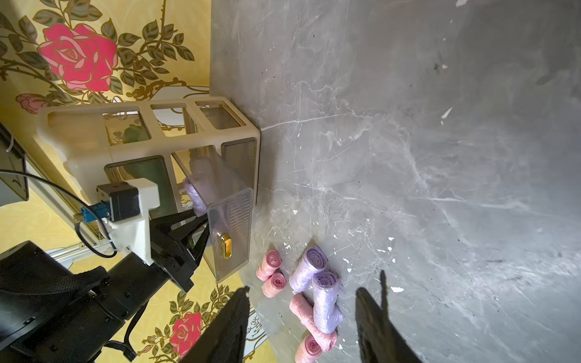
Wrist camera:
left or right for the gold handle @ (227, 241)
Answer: left
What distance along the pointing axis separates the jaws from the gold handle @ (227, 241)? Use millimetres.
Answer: approx. 170 millimetres
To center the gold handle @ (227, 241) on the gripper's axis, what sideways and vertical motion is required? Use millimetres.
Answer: left by 105 millimetres, down by 119 millimetres
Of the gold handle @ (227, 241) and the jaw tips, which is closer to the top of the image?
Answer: the gold handle @ (227, 241)
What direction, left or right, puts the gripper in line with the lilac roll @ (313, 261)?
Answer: right
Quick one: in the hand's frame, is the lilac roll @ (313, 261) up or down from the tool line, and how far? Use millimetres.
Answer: down by 163 millimetres
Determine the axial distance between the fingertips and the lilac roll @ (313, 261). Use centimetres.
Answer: approx. 17.7 centimetres
